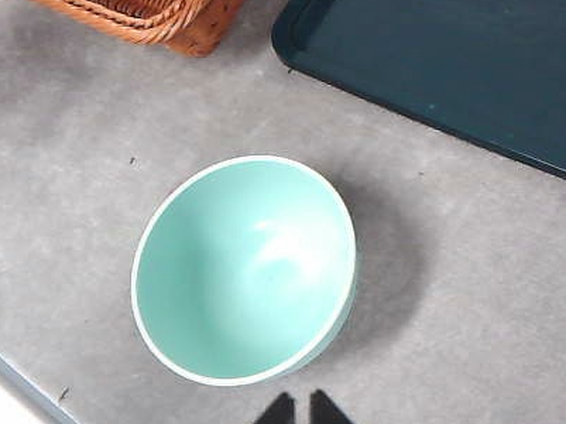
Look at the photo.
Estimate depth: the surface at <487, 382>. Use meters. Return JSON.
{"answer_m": 0.302}

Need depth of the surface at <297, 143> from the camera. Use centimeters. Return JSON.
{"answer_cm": 39.8}

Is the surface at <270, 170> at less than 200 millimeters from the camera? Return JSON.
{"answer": false}

